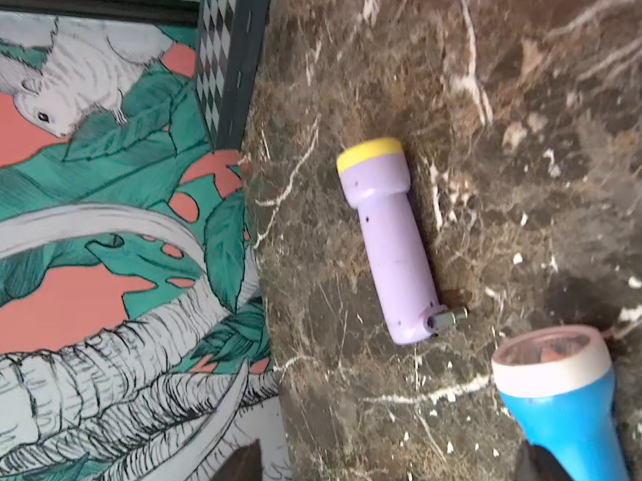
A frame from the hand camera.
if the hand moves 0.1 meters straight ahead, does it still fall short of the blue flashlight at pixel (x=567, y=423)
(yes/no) no
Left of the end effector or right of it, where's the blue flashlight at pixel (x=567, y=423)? That's right.
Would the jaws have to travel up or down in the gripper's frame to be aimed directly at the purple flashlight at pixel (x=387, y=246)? It's down.
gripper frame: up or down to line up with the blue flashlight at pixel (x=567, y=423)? It's down.
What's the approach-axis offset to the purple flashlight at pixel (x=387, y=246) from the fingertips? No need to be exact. 0.18 meters in the pointing direction.
